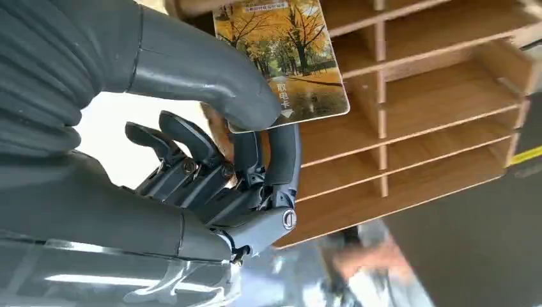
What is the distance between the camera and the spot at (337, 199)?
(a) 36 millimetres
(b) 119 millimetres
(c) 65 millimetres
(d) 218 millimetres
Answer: (d) 218 millimetres
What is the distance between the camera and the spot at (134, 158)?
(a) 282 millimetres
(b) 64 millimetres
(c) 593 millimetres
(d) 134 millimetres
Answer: (a) 282 millimetres
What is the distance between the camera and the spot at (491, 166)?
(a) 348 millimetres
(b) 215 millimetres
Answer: (b) 215 millimetres
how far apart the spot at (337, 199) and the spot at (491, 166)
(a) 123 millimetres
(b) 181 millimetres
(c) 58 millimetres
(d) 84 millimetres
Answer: (a) 123 millimetres
